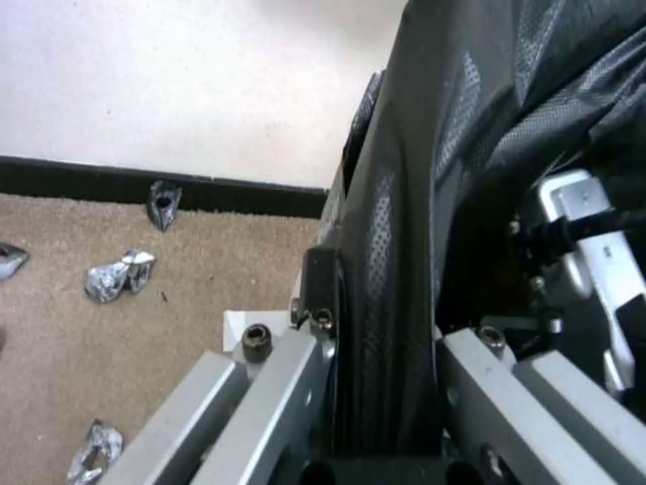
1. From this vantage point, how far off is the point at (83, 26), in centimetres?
Its depth is about 40.5 centimetres.
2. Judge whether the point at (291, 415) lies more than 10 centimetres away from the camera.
No
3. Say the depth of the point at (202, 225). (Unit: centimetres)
I'd estimate 57.7 centimetres.
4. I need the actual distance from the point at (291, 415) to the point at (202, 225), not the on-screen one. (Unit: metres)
I get 0.544 metres.
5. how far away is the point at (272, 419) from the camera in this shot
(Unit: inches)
I'd estimate 2.7 inches.
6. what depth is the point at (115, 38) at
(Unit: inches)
Looks like 16.5 inches.
